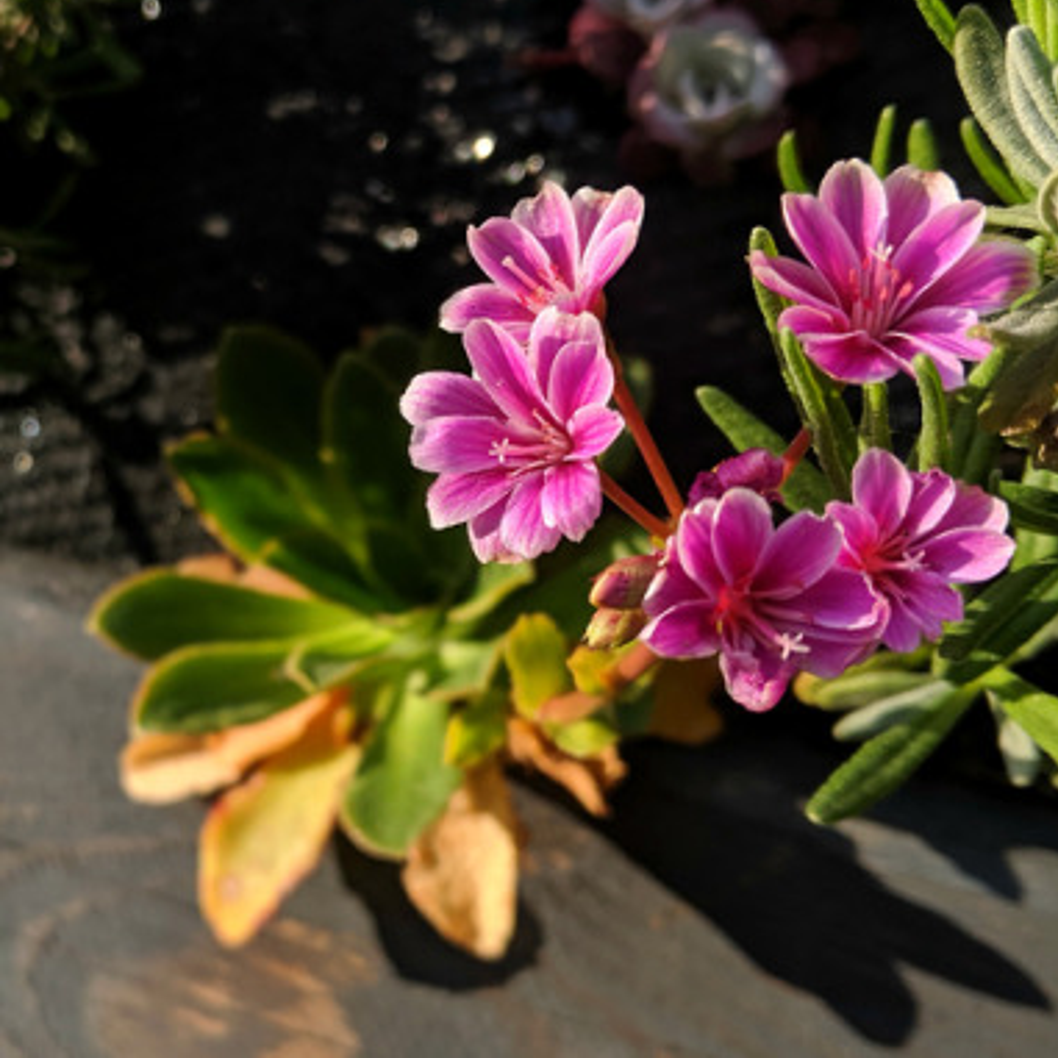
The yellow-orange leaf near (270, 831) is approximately 1.4 cm in width.
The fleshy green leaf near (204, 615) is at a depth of 27.0 cm.
